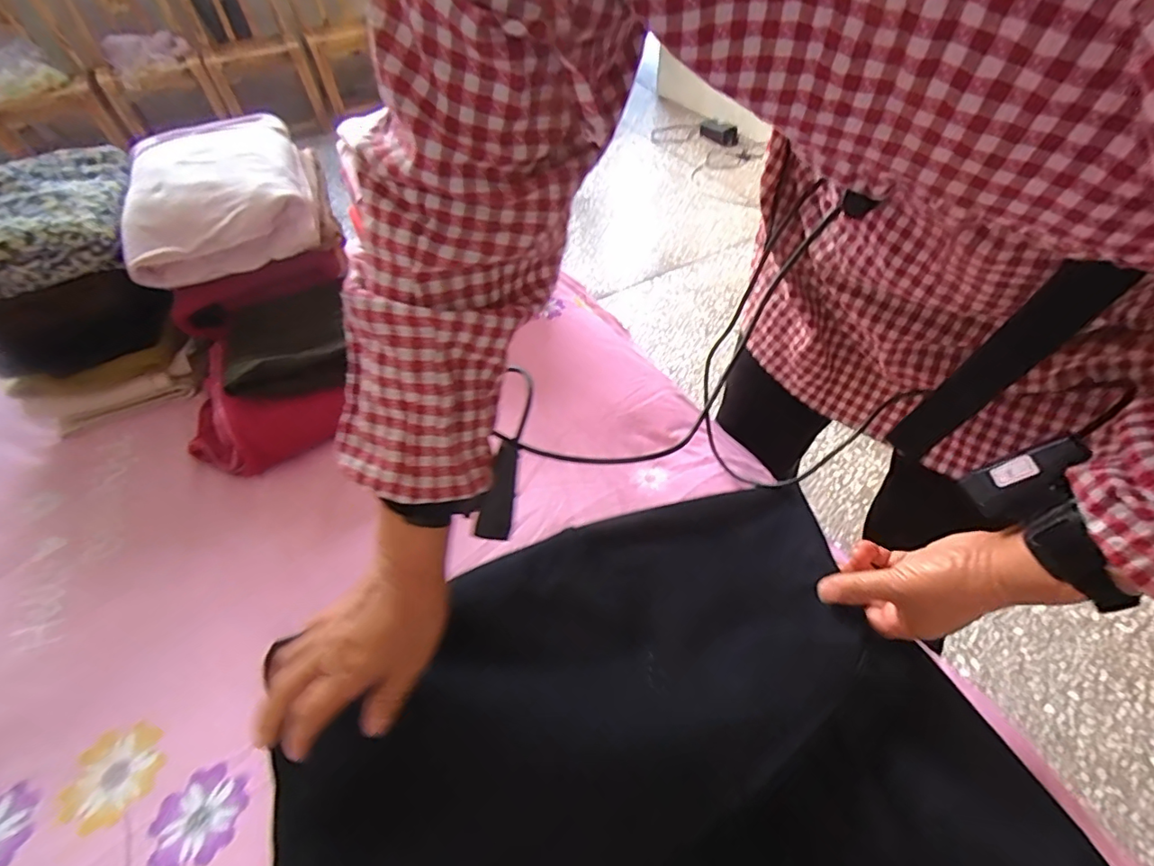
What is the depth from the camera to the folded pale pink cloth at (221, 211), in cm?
61.5
